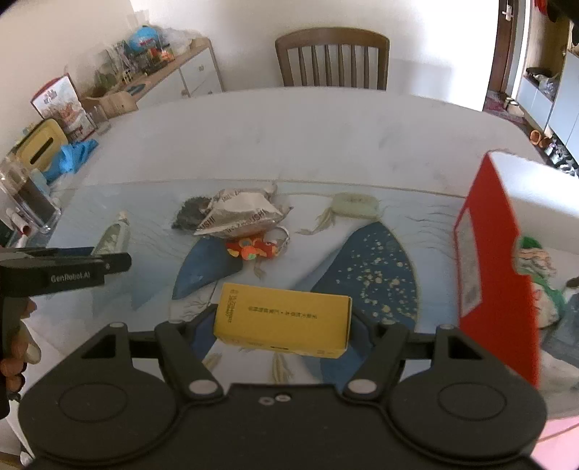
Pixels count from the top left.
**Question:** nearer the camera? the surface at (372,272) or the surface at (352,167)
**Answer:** the surface at (372,272)

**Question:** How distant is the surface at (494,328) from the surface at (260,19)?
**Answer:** 1.262 m

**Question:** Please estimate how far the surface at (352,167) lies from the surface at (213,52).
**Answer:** 1.118 m

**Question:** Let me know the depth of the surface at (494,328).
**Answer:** 0.138 m

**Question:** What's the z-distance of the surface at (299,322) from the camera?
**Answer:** 0.121 m

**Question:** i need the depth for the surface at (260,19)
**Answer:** 0.838 m

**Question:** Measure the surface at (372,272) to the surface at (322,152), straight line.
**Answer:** 0.196 m

